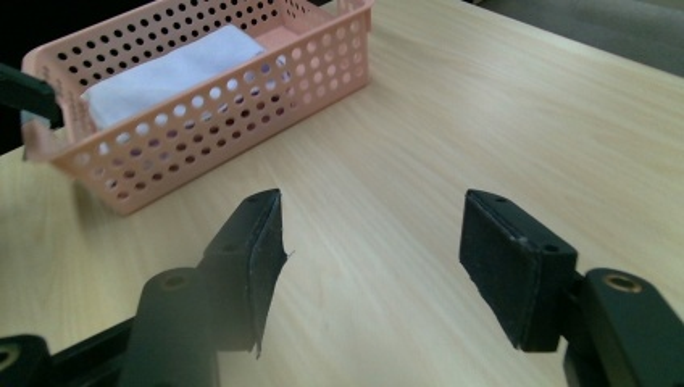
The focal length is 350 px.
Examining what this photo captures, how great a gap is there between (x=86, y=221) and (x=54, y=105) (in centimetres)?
12.5

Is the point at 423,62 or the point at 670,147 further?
the point at 423,62

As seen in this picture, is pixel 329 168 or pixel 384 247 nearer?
pixel 384 247

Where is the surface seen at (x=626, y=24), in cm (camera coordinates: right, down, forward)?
(108.0, -63.7, 131.9)

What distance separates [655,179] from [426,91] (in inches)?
7.67

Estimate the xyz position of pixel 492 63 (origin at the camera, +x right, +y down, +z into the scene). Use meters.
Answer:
(0.155, -0.133, 0.358)

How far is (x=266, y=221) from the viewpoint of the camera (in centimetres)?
8.7

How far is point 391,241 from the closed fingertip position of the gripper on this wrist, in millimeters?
142

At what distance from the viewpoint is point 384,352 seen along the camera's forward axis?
0.204 m

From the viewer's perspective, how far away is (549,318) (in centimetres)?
7.1

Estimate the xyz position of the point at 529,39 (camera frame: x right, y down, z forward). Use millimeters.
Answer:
(203, -166, 375)

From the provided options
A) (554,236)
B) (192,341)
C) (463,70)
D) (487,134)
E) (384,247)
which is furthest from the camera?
(463,70)

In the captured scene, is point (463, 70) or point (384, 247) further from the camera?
point (463, 70)

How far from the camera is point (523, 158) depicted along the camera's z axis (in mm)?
277

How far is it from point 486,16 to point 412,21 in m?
0.088

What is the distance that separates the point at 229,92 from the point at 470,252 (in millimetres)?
250

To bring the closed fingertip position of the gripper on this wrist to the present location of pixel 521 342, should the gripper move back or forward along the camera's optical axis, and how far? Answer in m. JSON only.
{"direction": "back", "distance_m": 0.038}

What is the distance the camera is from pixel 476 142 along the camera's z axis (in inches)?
11.64

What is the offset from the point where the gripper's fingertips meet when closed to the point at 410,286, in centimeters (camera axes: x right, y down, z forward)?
(3.6, 5.4, 11.4)

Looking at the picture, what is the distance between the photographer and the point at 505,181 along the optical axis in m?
0.266

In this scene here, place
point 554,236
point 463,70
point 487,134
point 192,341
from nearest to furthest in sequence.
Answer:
point 192,341 → point 554,236 → point 487,134 → point 463,70

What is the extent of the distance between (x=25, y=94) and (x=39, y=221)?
0.503 ft

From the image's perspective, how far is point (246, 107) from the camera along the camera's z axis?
30.4cm

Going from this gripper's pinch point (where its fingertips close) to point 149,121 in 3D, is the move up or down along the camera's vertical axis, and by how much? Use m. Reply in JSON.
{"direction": "up", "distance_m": 0.061}

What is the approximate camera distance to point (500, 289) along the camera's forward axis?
0.267ft

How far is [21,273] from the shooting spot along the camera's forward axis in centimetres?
28.4

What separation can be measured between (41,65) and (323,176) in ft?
1.049
